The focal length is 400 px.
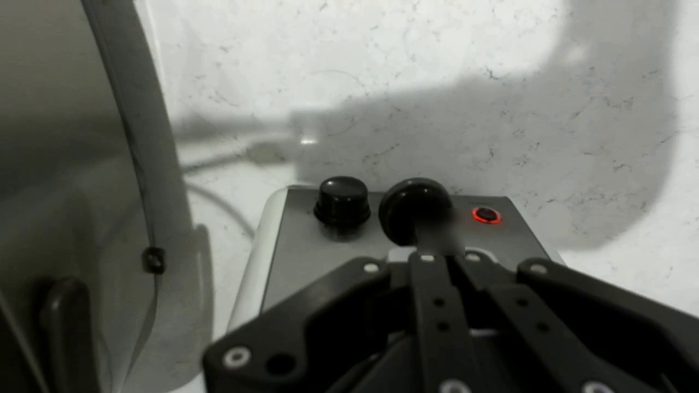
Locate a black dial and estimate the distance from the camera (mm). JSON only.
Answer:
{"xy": [343, 202], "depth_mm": 196}

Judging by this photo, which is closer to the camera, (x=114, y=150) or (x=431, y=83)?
(x=114, y=150)

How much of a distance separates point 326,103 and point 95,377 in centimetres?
17.0

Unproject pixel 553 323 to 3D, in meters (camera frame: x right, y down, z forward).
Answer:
(0.045, 0.028, 0.090)

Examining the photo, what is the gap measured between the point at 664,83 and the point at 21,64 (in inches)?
12.01

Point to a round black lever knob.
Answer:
[401,210]

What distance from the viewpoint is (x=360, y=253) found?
18.5cm

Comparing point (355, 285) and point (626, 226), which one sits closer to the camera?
point (355, 285)

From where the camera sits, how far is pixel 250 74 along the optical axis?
0.221 meters

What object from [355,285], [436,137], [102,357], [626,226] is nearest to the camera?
[355,285]

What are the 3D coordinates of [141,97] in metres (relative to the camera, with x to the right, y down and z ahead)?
(-0.119, -0.056, 0.226)

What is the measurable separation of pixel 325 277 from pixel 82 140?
118 mm

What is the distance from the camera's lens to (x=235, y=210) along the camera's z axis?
26.7 cm

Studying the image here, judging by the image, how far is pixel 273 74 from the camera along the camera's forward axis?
222mm

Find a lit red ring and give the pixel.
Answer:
(486, 215)

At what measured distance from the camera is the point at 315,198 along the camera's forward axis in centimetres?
22.2

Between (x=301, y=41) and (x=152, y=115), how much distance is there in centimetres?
9.7

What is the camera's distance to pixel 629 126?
244 mm

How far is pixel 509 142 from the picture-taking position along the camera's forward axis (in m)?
0.247

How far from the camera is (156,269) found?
23.2cm
